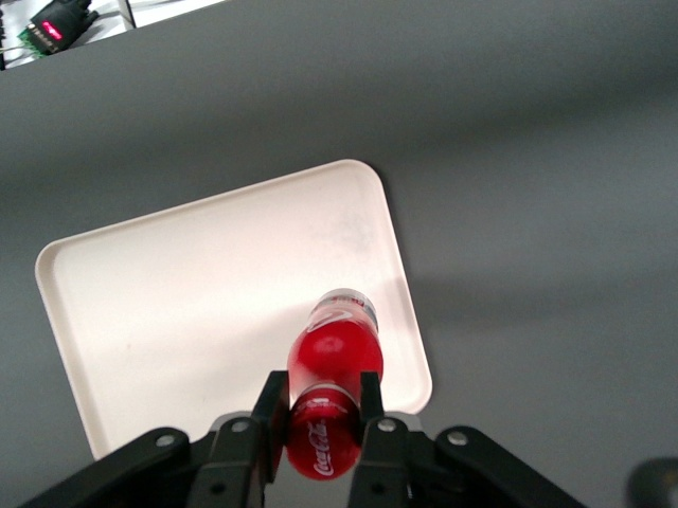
Comparing the slim red coke bottle near column 334, row 365 with the cream-white tray near column 191, row 307, the object at greater depth is the cream-white tray.
The distance between the lens and the spot at column 446, row 377 is 42 centimetres.
Along the camera's viewing axis, the spot at column 193, row 242 is 42 centimetres out.
